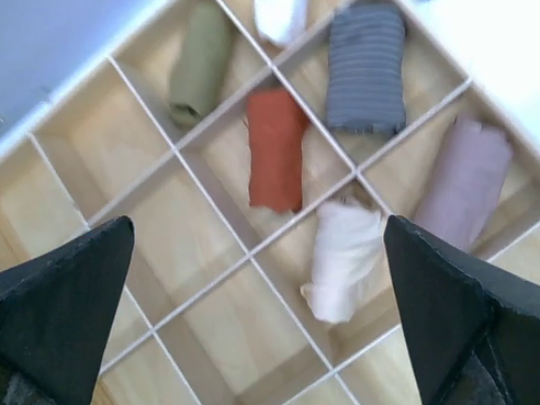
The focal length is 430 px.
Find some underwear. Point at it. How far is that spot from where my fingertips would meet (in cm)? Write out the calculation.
Where the fingertips would meet: pixel (260, 222), depth ≈ 14.8 cm
Underwear: pixel (346, 257), depth ≈ 32.0 cm
Ahead = object depth - fingertip depth = 32.0 - 14.8 = 17.2 cm
Right of the fingertips ≈ 5.5 cm
Down from the fingertips ≈ 5.5 cm
Total distance = sqrt(ahead^2 + right^2 + down^2) = sqrt(17.2^2 + 5.5^2 + 5.5^2) = 18.9 cm
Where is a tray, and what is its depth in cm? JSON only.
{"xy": [57, 203], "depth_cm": 44.1}
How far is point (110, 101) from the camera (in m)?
0.44
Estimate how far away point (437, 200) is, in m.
0.33
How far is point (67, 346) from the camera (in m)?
0.10
